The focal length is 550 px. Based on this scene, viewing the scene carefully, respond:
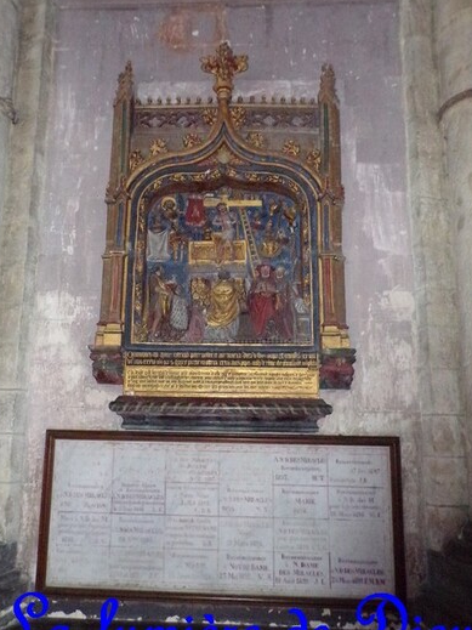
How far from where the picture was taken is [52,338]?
155 inches

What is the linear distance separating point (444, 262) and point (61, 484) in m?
3.08

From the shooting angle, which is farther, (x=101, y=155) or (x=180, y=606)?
(x=101, y=155)

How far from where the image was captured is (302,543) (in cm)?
352

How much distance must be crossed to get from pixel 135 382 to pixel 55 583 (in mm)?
1416

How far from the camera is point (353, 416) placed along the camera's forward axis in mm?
3789

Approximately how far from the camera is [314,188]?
164 inches

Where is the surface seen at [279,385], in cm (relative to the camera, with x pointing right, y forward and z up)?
(30, 378, -49)

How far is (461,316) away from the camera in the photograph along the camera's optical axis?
12.2 feet

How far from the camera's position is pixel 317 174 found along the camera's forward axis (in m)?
4.17

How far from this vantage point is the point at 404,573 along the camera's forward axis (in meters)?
3.48

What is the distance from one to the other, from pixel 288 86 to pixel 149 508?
133 inches

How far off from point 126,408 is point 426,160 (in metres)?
2.82

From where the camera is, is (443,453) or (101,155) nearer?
(443,453)

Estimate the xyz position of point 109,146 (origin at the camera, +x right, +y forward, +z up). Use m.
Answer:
(-1.00, 4.34, 1.33)

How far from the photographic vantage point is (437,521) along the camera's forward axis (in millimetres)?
3540

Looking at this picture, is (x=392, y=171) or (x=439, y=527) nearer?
(x=439, y=527)

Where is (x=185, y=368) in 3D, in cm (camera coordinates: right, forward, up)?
(-36, 380, -37)

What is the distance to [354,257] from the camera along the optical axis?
13.5ft

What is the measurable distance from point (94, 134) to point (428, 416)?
3.28 meters

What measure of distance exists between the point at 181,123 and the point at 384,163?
1.59m
